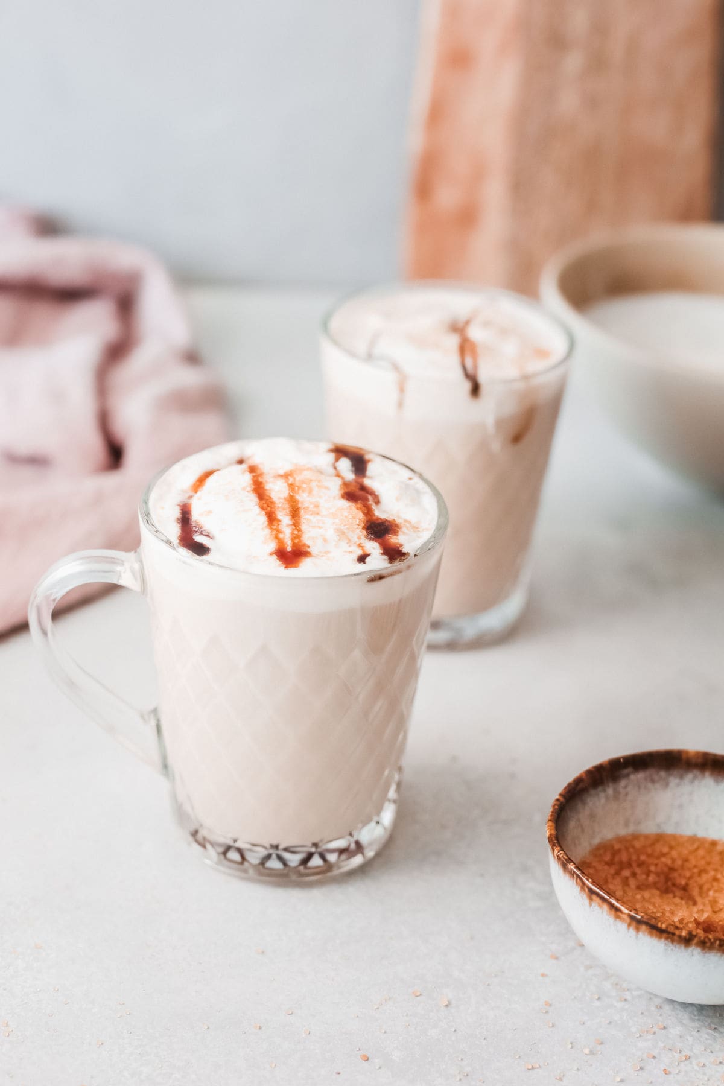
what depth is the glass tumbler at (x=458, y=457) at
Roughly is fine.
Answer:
Roughly 58 centimeters from the viewpoint.
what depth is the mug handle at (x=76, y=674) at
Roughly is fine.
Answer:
Roughly 50 centimeters from the viewpoint.
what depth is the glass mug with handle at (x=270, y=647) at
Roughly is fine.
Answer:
Roughly 46 centimeters from the viewpoint.
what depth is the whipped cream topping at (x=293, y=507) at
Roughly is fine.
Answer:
Roughly 47 centimeters from the viewpoint.
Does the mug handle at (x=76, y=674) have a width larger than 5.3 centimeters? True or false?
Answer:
false
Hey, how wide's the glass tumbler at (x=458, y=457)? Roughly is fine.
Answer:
Close to 7 centimeters.
